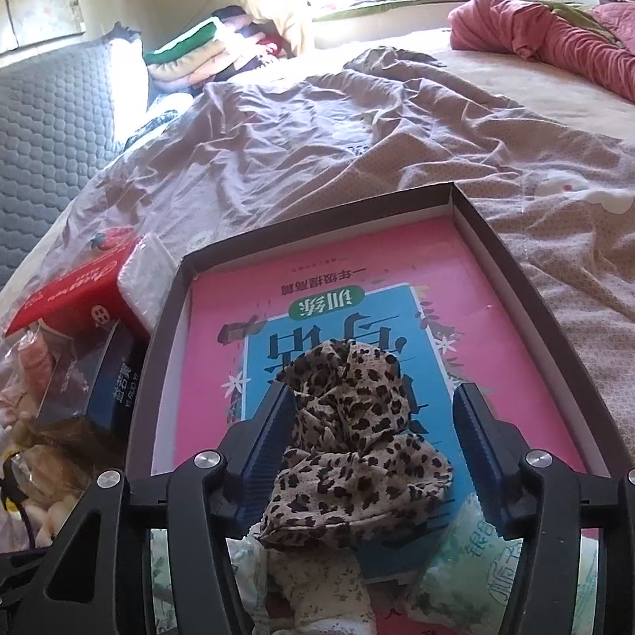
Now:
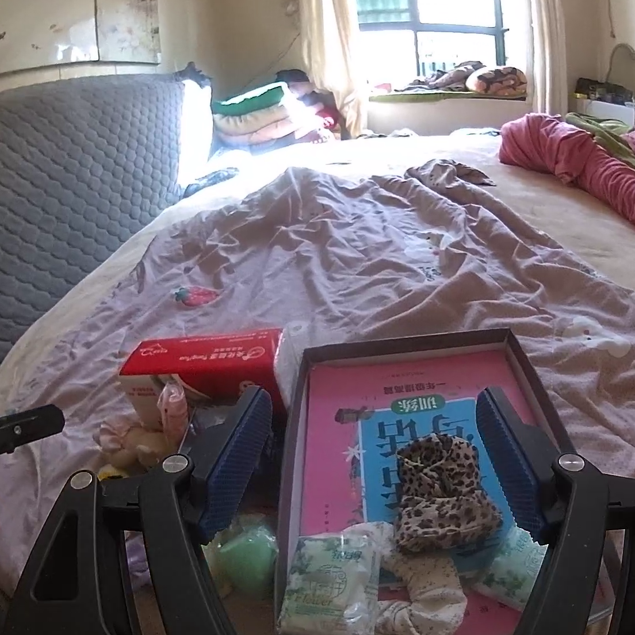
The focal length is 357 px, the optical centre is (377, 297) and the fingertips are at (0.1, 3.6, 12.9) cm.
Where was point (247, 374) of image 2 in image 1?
[96, 297]
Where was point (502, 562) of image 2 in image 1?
[442, 577]
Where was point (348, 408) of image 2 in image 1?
[235, 322]
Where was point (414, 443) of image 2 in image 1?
[300, 359]
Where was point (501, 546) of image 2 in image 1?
[447, 538]
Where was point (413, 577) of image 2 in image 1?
[294, 592]
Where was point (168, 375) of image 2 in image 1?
[36, 322]
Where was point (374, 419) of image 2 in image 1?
[266, 332]
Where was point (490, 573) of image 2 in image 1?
[423, 591]
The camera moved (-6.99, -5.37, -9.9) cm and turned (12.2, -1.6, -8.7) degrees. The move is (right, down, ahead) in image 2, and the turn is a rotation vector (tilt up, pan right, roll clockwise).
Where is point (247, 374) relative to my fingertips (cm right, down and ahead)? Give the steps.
In image 1: (96, 297)
Lens distortion: too large to triangulate
Depth by eye ≈ 28.0 cm
Right of the camera ≈ -10.9 cm
Down from the camera ≈ 6.4 cm
Offset = (right, down, depth) − fingertips = (-10.9, 6.4, 28.0) − (0.1, 3.6, 12.9) = (-11.0, 2.8, 15.1) cm
Between the fingers? no
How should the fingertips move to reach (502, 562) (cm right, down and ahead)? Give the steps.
In image 1: (442, 577)
Lens distortion: too large to triangulate
Depth by eye ≈ 16.6 cm
Right of the camera ≈ 7.8 cm
Down from the camera ≈ 16.5 cm
Offset = (right, down, depth) − fingertips = (7.8, 16.5, 16.6) − (0.1, 3.6, 12.9) = (7.7, 12.9, 3.7) cm
Between the fingers? no
